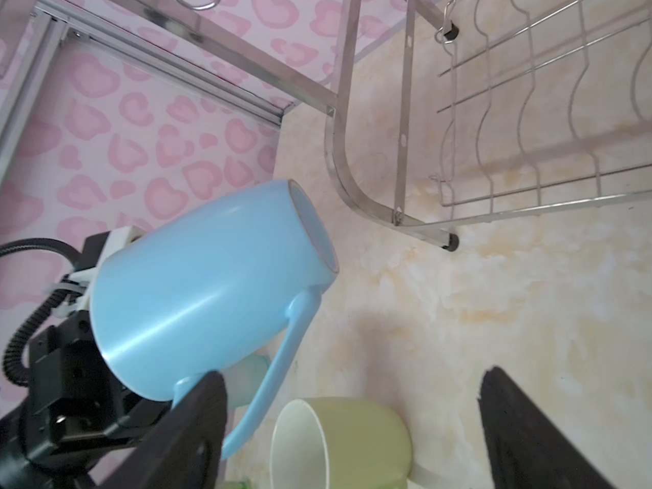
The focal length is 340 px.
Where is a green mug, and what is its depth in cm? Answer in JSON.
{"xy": [339, 445], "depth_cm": 25.7}
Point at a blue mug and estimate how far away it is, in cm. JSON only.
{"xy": [220, 280], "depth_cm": 15.7}
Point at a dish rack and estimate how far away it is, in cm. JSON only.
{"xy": [640, 71], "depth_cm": 24.4}
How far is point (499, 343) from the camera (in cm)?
27.2
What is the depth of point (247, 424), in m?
0.15
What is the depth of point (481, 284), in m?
0.29
